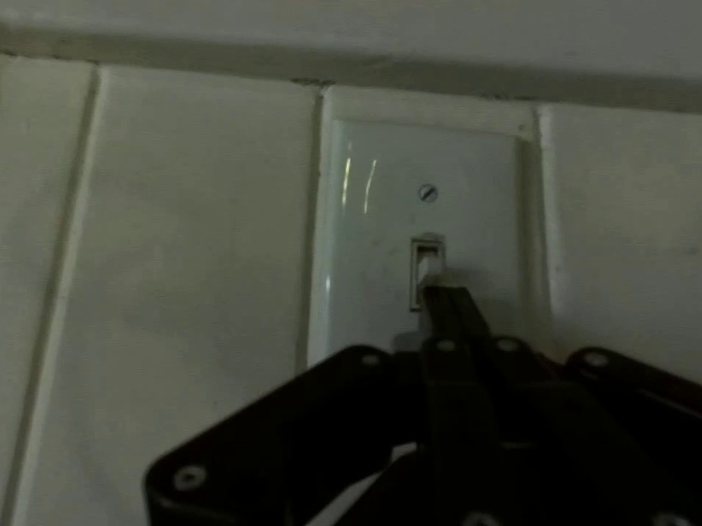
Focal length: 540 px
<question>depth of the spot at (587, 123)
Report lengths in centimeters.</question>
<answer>20.6cm</answer>
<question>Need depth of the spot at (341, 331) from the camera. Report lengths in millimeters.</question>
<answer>176mm</answer>
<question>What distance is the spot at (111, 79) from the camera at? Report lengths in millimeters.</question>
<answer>195mm</answer>
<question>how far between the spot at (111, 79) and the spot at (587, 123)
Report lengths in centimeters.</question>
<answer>17.8cm</answer>
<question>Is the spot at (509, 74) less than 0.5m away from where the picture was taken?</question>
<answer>yep</answer>
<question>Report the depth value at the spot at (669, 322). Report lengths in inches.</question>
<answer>7.4in</answer>
